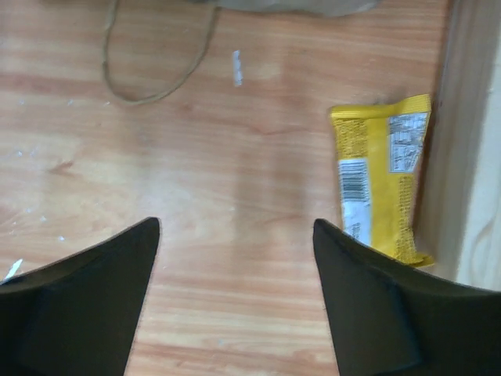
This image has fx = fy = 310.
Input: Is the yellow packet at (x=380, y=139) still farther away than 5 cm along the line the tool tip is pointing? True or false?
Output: True.
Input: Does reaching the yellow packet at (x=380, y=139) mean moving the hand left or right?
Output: right
